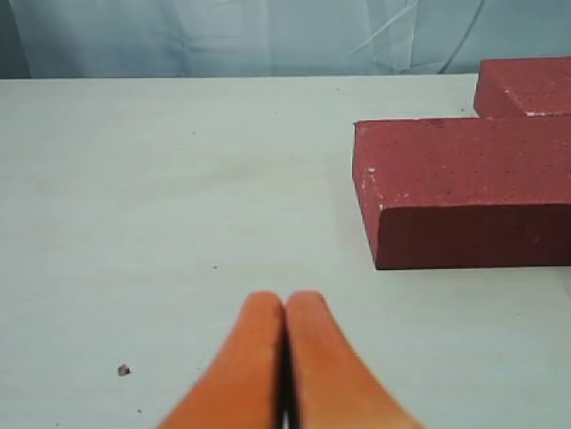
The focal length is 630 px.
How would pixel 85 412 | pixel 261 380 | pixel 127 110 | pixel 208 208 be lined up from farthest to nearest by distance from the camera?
pixel 127 110
pixel 208 208
pixel 85 412
pixel 261 380

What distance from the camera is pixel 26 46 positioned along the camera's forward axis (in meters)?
0.705

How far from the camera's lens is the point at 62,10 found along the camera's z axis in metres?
0.682

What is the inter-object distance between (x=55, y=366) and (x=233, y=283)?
0.371ft

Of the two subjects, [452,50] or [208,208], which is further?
[452,50]

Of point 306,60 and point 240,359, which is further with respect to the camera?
point 306,60

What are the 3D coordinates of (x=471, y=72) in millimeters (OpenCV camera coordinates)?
(213, -163, 719)

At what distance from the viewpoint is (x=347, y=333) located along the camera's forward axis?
1.206ft

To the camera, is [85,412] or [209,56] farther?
[209,56]

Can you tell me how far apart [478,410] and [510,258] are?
0.120 metres

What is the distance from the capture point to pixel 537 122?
47.9 centimetres

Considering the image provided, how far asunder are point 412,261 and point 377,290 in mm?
32

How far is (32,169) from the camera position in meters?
0.524

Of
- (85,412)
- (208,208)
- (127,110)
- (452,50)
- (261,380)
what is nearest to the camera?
(261,380)

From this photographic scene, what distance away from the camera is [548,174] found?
1.361ft

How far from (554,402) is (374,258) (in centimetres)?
13.1

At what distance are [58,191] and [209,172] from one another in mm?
119

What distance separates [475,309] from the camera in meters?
0.383

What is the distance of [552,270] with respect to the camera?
16.19 inches

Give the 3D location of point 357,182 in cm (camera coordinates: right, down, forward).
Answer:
(5.5, -2.4, 47.7)

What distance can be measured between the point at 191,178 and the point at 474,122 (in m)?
0.225

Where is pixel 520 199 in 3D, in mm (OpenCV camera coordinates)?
(144, -10, 391)

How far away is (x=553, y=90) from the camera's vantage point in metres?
0.528
